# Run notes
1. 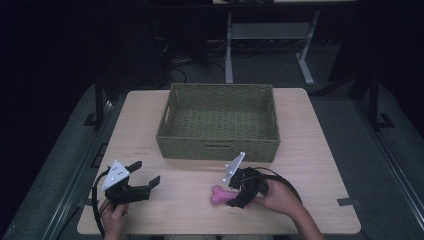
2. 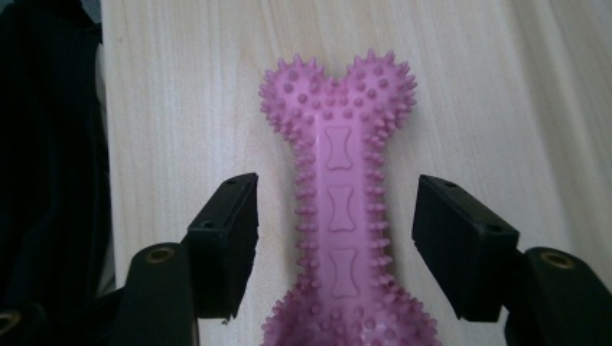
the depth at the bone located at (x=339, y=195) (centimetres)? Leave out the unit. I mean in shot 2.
11
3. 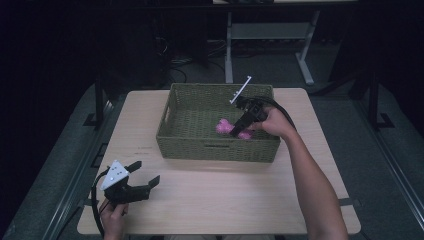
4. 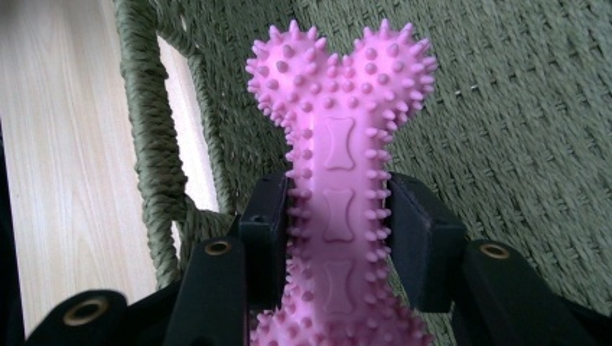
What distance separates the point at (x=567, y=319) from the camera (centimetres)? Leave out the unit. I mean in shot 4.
5
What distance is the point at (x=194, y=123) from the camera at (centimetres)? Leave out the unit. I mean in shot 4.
24
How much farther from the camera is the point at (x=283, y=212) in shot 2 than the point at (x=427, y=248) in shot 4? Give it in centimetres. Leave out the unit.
7
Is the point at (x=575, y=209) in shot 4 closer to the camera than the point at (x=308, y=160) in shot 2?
no
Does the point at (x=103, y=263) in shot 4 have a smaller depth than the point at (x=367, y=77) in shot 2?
no
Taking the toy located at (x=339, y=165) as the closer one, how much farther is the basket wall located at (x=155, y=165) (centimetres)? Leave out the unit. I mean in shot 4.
2
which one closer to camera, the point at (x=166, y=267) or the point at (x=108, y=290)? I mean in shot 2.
point at (x=166, y=267)
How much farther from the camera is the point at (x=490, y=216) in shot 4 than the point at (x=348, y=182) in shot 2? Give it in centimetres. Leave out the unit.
7
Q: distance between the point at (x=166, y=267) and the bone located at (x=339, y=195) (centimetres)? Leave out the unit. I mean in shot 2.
6
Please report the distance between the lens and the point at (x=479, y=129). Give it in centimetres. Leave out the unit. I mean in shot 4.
18
